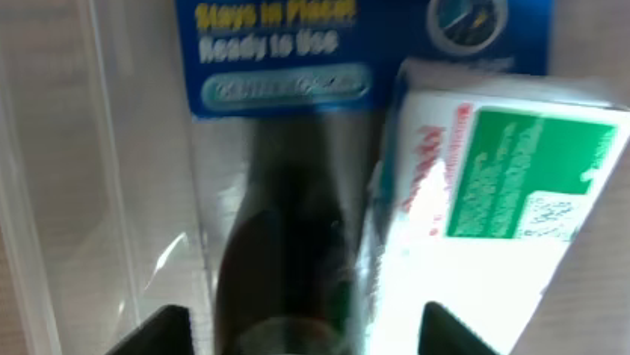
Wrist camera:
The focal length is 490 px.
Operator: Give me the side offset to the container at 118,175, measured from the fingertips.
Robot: Looks like 60 mm to the left.
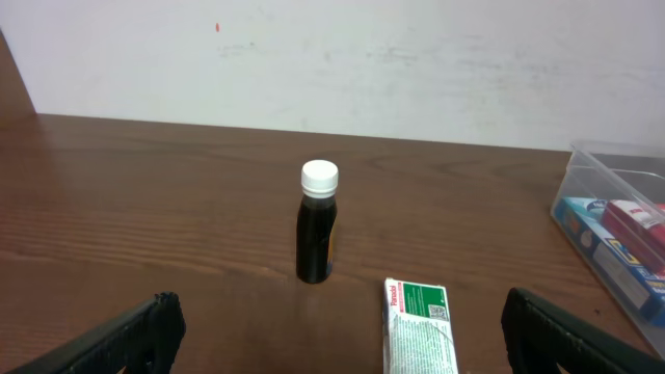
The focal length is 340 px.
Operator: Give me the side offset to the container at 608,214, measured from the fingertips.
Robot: Looks like 281 mm to the right.
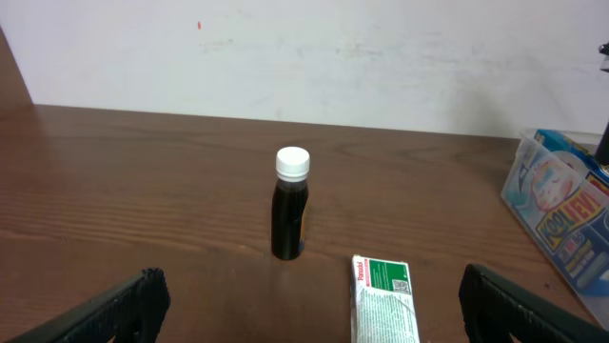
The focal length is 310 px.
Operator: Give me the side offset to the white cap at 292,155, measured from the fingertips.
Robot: Looks like 12 mm to the left.
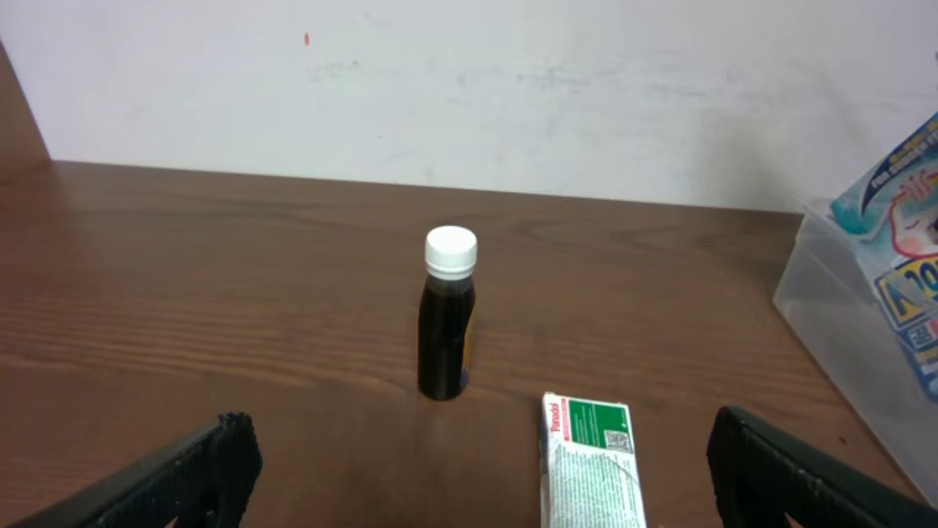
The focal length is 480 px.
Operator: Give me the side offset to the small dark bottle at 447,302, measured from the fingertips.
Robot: Looks like 14 mm to the left.
